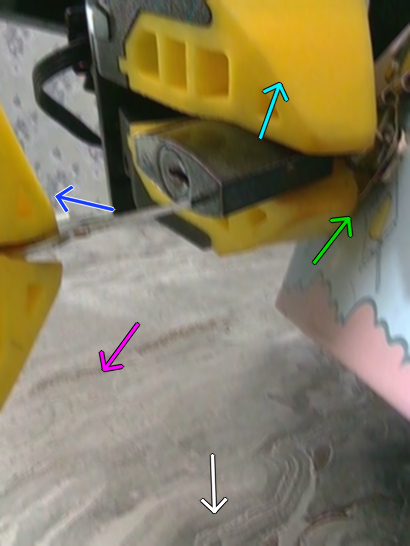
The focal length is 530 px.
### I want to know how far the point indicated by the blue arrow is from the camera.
Relative to the camera, the point indicated by the blue arrow sits at a depth of 70.0 centimeters.

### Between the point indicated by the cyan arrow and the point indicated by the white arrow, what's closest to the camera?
The nearer to the camera, of the point indicated by the cyan arrow and the point indicated by the white arrow, is the point indicated by the cyan arrow.

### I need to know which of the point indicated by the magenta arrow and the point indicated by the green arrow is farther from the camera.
For the point indicated by the magenta arrow versus the point indicated by the green arrow, the deeper object is the point indicated by the magenta arrow.

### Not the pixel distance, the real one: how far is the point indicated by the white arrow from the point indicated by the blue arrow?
The direct distance between the point indicated by the white arrow and the point indicated by the blue arrow works out to 61.6 centimeters.

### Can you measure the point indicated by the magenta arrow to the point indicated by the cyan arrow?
Measured point to point, the point indicated by the magenta arrow and the point indicated by the cyan arrow are 15.8 centimeters apart.

